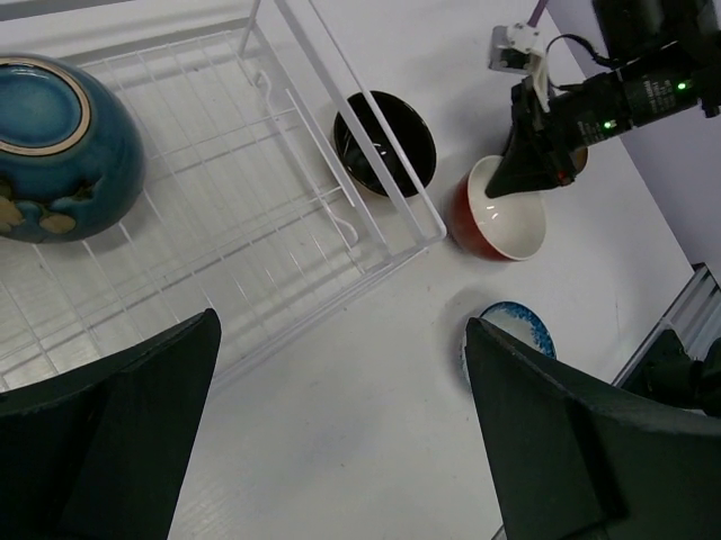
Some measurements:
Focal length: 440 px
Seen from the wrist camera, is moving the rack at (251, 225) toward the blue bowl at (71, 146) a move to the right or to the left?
Left.

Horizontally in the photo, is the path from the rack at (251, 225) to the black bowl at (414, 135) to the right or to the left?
Right.

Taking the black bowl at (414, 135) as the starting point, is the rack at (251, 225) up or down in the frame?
Down.

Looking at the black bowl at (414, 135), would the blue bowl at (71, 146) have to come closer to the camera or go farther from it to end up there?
Farther.

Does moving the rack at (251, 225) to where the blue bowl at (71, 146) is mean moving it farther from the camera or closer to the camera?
Closer.

